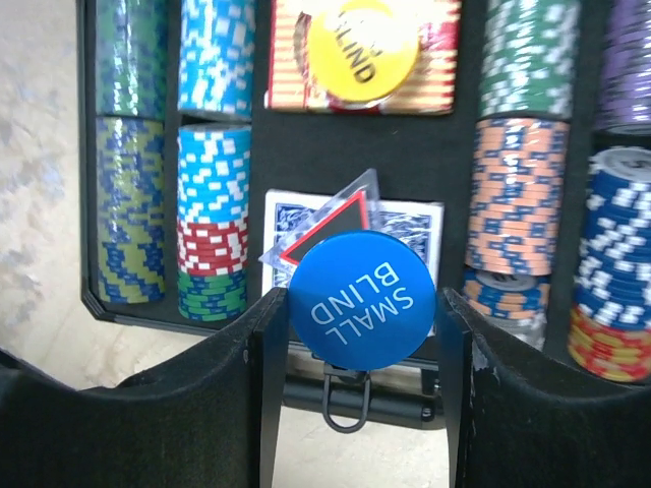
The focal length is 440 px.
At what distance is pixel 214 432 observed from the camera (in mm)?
72

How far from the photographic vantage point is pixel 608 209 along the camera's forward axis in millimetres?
181

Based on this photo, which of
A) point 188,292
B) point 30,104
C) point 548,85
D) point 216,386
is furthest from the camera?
point 30,104

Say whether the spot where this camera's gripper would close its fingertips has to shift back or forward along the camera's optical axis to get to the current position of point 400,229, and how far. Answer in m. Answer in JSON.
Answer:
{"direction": "forward", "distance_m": 0.061}

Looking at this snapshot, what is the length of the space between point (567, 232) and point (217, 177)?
171mm

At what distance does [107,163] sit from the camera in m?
0.245

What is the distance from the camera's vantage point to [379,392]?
0.866 feet

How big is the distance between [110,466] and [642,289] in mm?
205

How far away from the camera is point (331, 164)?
0.224 meters

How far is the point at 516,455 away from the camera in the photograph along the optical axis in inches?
2.53

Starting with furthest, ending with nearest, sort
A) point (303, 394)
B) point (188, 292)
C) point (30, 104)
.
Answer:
1. point (30, 104)
2. point (303, 394)
3. point (188, 292)

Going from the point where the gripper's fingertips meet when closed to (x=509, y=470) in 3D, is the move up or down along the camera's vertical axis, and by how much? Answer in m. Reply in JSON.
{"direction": "down", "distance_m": 0.019}

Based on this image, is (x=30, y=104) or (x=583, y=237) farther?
(x=30, y=104)

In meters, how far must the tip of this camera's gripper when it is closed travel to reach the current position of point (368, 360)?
0.023

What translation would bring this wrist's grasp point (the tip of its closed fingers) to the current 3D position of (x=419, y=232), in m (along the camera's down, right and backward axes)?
(-0.023, 0.032, -0.059)

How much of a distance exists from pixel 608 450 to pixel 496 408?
0.098 ft

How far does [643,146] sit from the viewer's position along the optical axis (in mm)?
192

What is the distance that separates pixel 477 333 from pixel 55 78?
35.3 cm

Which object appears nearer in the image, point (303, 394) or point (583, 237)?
point (583, 237)

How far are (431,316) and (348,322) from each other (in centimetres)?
2.8

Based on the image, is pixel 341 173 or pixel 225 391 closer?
pixel 225 391

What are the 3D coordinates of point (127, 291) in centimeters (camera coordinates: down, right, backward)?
(2.6, -10.8, -25.3)

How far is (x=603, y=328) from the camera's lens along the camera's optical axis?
18.5 centimetres

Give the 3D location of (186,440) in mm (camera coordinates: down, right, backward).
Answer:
(27, -19, -62)

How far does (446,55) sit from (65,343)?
0.340 m

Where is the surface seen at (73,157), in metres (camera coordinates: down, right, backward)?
(-0.062, -0.180, -0.335)

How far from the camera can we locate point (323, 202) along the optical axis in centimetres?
22.1
